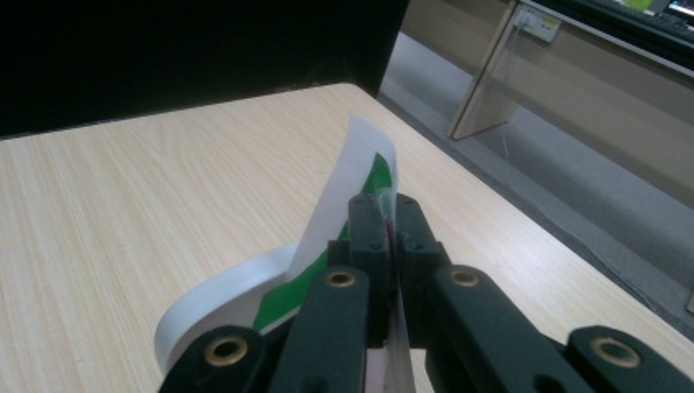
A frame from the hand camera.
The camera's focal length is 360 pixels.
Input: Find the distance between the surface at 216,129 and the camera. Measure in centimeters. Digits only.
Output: 46.5
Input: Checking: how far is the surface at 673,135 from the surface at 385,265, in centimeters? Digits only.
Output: 168.4
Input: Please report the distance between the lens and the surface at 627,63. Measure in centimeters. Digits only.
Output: 126.2
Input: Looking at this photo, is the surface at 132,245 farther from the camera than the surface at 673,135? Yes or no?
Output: No.
